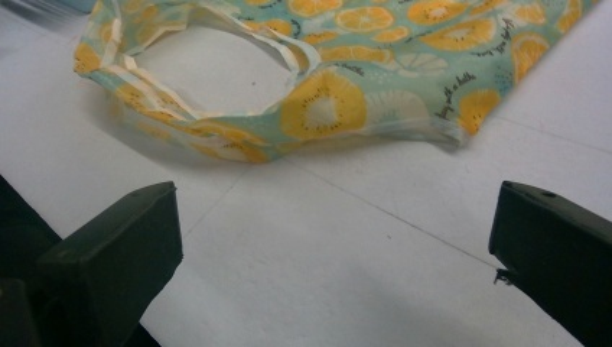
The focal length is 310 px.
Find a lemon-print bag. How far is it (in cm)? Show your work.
Position in the image: (406, 67)
Edges: (95, 80), (518, 80)
Size in pixels = 518 − 95 = 423 px
Real size ≈ 25.7 cm
Distance = focal length × real size ÷ size in pixels = 310 × 25.7 ÷ 423 = 18.8 cm
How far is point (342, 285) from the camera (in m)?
0.141
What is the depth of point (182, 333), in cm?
13.8
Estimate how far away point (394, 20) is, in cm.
25.8
